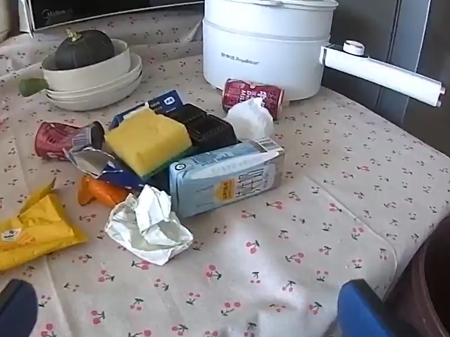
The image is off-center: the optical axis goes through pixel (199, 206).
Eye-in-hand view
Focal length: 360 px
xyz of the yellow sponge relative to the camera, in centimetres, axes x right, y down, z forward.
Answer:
-3.7, -4.3, 34.4
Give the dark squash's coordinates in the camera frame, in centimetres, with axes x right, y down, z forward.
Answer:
-15.2, -21.6, 52.4
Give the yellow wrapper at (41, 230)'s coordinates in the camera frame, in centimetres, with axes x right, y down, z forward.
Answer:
-14.1, 4.6, 32.8
